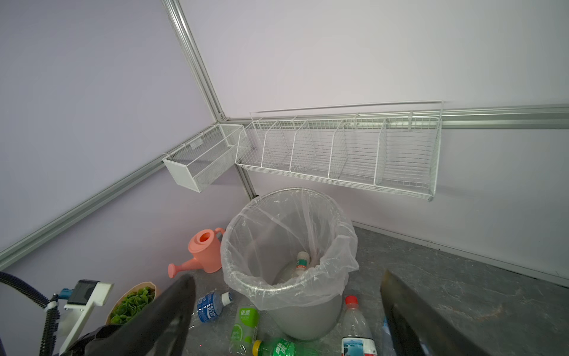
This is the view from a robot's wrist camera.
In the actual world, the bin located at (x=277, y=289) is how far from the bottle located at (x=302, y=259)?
28.1 cm.
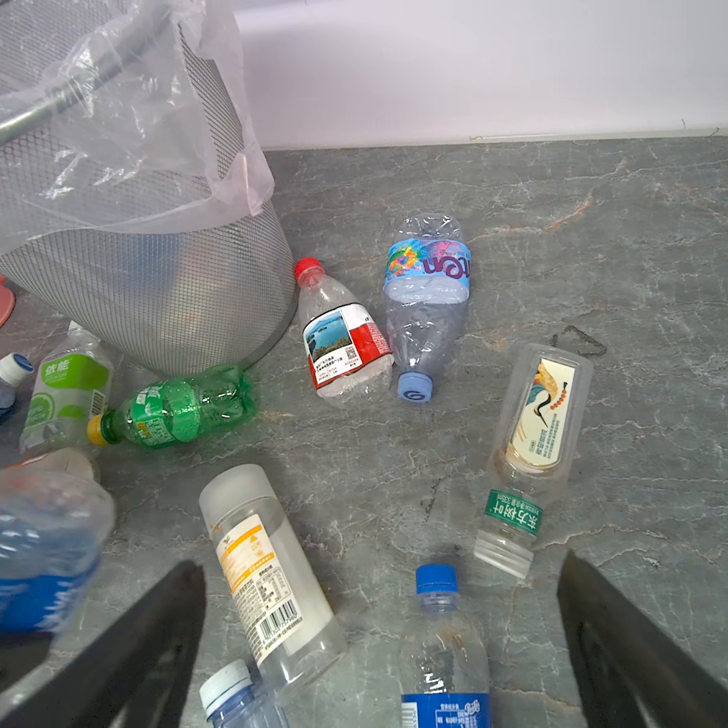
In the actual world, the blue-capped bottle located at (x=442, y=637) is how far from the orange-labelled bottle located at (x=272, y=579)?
12.3 cm.
